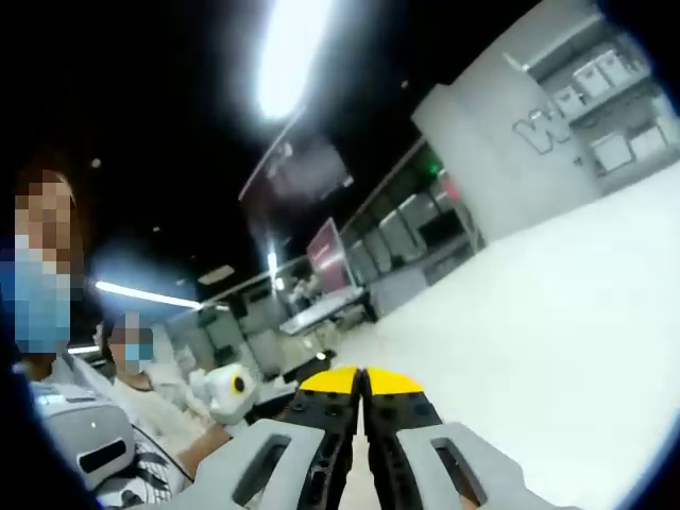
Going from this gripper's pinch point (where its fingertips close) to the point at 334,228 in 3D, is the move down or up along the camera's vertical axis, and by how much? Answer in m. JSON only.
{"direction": "up", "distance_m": 0.165}

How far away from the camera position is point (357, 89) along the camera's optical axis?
2099 millimetres

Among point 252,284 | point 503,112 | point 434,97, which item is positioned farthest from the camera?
point 252,284

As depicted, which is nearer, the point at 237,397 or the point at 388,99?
the point at 237,397

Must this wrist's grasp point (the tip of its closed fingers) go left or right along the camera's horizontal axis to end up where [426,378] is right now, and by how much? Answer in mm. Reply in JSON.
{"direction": "right", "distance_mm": 93}

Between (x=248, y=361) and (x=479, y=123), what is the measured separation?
17.105ft

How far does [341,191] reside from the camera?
2.147ft

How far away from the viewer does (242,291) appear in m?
4.614

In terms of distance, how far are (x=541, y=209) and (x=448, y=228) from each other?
59.78 inches

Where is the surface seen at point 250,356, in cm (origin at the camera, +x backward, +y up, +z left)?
(-341.0, -163.0, 185.7)

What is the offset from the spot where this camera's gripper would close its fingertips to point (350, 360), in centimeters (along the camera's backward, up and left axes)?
(-38.2, -17.9, 2.5)

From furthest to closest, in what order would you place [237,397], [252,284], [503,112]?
[252,284]
[503,112]
[237,397]

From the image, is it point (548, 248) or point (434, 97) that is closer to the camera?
point (548, 248)

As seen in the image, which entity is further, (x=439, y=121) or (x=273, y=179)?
(x=439, y=121)

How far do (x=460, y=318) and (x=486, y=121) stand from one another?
281.7 cm

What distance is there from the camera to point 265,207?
2.869 feet

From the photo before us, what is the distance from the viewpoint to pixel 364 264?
5803 millimetres

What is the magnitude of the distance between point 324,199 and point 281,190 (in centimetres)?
22.3

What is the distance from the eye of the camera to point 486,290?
499 millimetres

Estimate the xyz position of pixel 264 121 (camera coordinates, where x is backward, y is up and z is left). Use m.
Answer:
(-1.957, 1.560, 1.007)

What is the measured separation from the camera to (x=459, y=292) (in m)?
0.604

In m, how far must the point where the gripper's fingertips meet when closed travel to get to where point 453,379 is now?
0.200

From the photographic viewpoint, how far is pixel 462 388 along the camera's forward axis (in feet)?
0.741

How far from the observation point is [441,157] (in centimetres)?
258.5

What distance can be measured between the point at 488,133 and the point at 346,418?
308.2cm

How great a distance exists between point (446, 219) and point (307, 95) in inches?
102.58

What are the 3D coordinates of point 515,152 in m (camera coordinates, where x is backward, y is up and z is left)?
(-1.903, 1.307, -1.874)
